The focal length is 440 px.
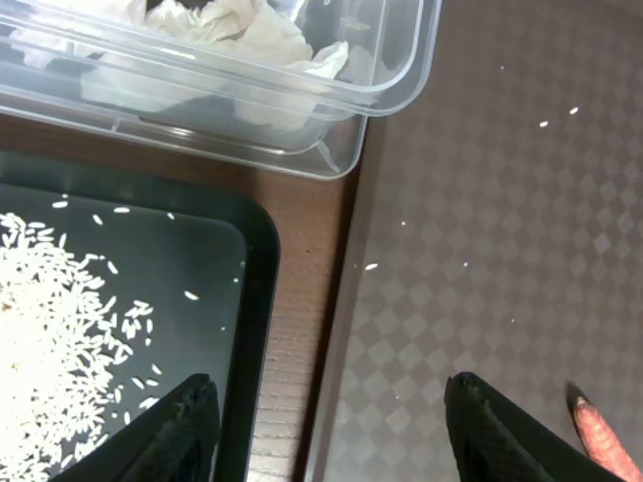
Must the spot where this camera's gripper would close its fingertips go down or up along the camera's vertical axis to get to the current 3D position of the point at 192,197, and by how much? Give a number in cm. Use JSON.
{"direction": "up", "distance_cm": 5.5}

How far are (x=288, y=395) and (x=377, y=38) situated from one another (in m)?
0.175

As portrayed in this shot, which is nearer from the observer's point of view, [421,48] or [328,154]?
[421,48]

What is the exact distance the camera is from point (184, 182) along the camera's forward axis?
19.7cm

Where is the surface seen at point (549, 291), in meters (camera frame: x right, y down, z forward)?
(0.143, 0.031, 0.268)

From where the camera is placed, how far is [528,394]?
0.262 m

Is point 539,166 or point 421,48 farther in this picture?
point 539,166

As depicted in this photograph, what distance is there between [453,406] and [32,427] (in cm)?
19.4

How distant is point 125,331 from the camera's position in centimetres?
20.6

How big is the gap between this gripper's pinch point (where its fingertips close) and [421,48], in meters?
0.110

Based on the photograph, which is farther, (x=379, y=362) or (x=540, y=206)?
(x=540, y=206)

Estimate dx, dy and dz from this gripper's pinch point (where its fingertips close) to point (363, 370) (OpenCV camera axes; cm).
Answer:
(2.2, 3.6, 14.1)

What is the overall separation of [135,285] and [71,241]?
3.5cm

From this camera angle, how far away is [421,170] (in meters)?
0.249

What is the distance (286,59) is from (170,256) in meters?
0.107

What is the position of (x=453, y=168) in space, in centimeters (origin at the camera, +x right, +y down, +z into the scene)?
(7.8, -4.3, 25.5)

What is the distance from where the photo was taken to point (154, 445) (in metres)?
0.065

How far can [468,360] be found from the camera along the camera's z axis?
252mm

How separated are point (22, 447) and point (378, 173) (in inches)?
8.47

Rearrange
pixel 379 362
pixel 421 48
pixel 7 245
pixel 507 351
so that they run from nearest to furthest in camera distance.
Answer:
pixel 421 48 → pixel 7 245 → pixel 379 362 → pixel 507 351

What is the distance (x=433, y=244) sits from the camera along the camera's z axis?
24.9 centimetres

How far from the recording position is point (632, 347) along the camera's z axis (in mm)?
283

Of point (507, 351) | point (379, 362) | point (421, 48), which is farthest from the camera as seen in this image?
point (507, 351)

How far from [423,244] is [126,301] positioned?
15.8 centimetres

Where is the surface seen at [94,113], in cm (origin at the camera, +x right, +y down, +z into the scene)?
(-10.4, -5.9, 20.1)

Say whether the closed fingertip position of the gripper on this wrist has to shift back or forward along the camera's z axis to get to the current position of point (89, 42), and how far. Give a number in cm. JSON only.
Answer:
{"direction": "forward", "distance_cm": 2.8}

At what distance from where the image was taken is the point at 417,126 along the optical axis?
0.820ft
